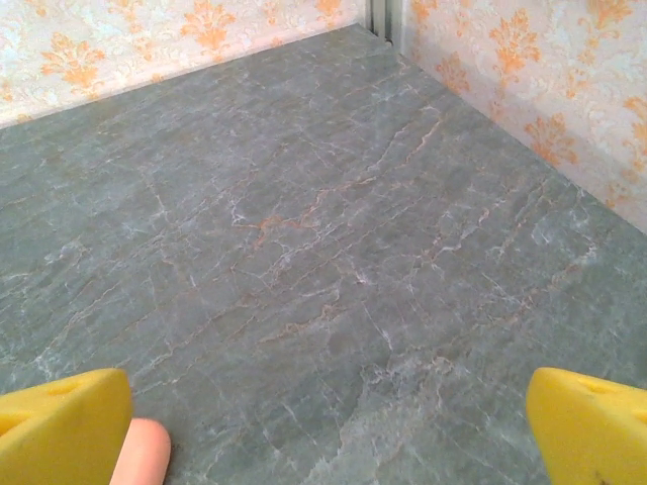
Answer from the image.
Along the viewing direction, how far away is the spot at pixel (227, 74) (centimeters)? 42.4 cm.
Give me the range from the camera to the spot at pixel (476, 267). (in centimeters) 23.7 cm.
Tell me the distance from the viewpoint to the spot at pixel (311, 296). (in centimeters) 23.5 cm.
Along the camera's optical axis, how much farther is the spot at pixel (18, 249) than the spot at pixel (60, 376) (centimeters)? 6.7 cm.
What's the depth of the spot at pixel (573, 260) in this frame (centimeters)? 23.4 cm.
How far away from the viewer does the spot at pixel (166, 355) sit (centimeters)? 21.9 cm.
